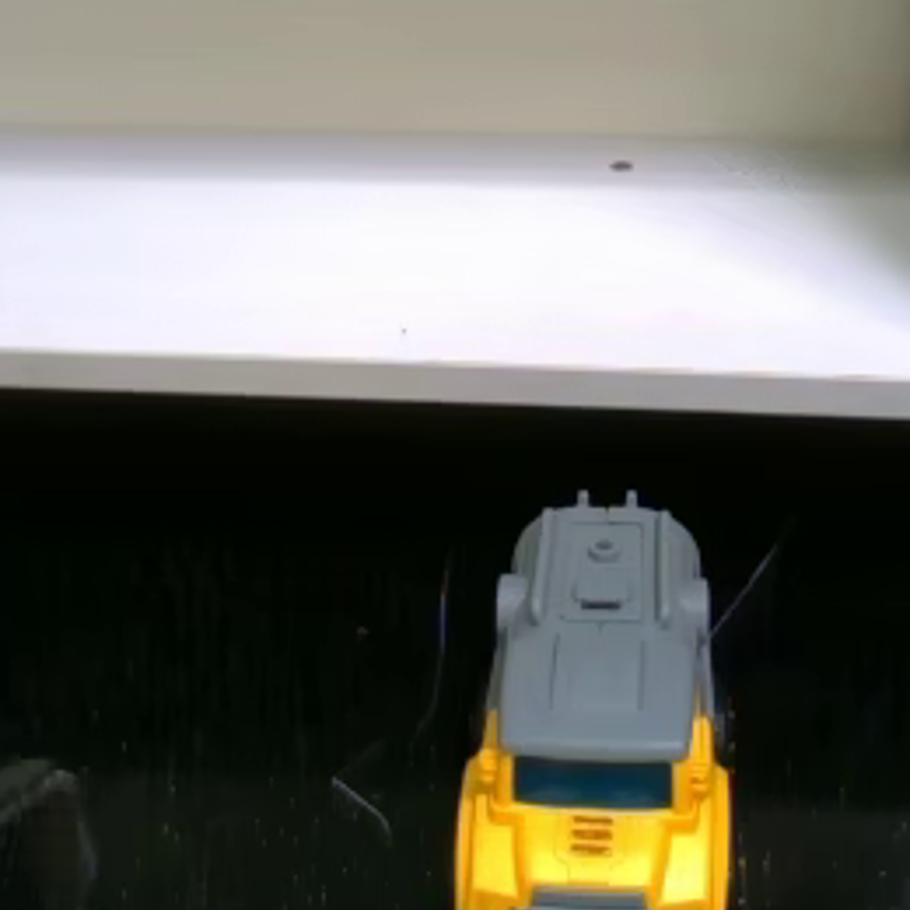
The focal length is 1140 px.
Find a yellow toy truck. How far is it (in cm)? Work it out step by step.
Pixel: (593, 810)
Opposite edges: (485, 739), (723, 748)
Size in pixels = √((723 − 485)² + (748 − 739)²) = 238 px
Physical size ≈ 5.0 cm
Distance from the camera = focal length × physical size ÷ size in pixels = 1140 × 5.0 ÷ 238 = 23.9 cm
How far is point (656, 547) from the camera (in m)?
0.272
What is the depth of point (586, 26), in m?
0.437
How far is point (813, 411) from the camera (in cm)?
29.0
